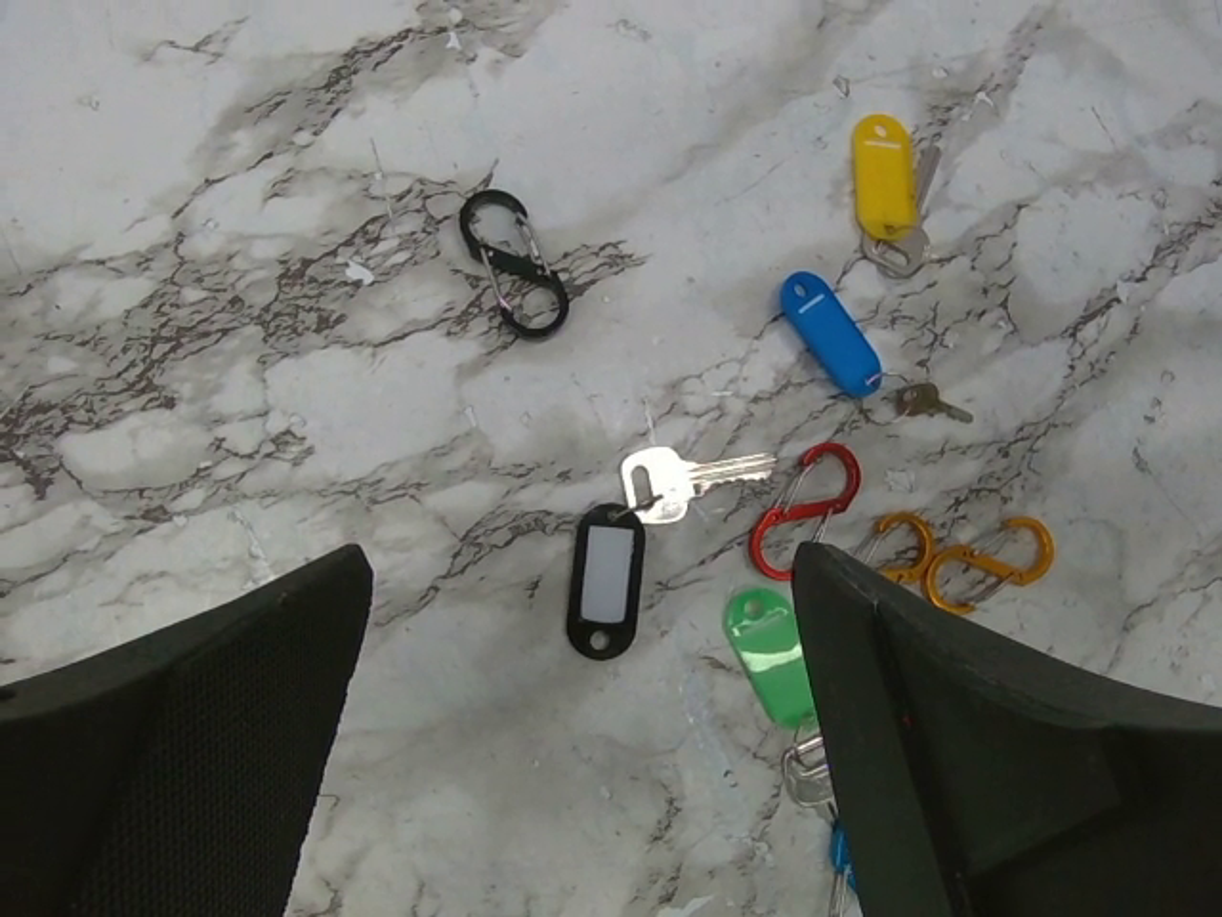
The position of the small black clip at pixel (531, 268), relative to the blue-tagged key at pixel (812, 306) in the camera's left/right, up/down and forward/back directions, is 0.093 m left, 0.008 m up and 0.017 m back.
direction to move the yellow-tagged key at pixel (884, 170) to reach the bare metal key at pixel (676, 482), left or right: left
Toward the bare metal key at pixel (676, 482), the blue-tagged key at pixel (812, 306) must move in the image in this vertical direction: down.
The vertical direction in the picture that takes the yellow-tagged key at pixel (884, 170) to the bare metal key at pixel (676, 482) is down.
